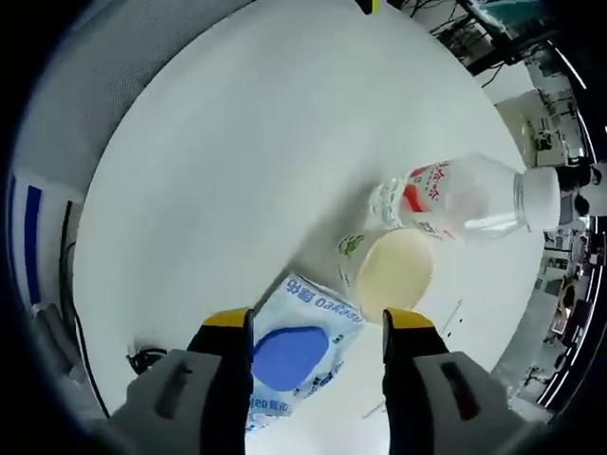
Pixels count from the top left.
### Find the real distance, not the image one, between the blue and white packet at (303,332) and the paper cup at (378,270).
4.5 inches

